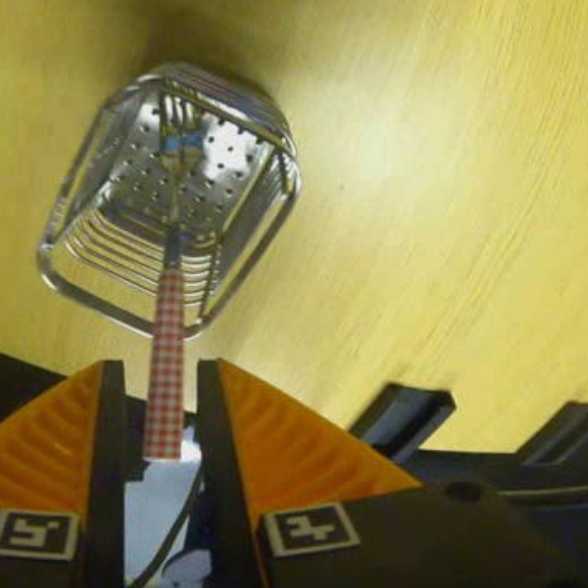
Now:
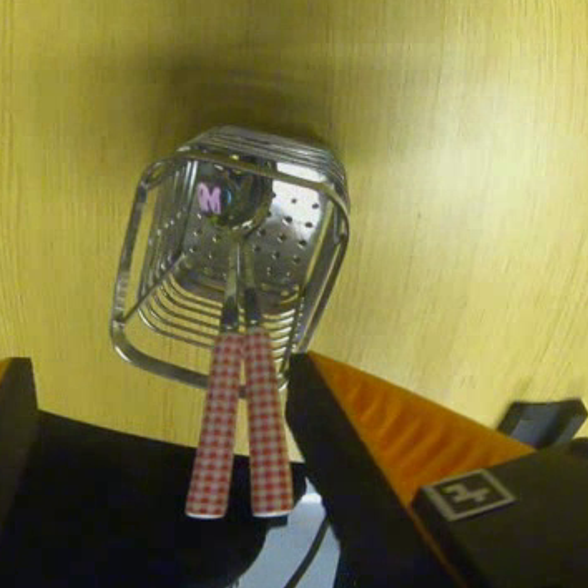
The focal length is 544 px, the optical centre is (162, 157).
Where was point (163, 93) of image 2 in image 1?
[122, 21]
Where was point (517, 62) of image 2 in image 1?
[468, 65]
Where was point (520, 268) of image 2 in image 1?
[420, 252]
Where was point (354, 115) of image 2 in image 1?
[303, 77]
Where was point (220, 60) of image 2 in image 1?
[185, 0]
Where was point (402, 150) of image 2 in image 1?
[338, 121]
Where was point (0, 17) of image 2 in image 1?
out of view
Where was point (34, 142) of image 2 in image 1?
out of view
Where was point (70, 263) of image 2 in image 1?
out of view
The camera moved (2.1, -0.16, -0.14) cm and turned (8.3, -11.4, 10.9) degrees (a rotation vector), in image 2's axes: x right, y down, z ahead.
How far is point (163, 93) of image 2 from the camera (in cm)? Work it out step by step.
In image 1: (122, 21)
Lens distortion: too large to triangulate
Estimated depth ≈ 28.0 cm
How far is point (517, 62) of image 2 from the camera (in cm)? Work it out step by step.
In image 1: (468, 65)
Lens distortion: too large to triangulate
Estimated depth ≈ 21.6 cm
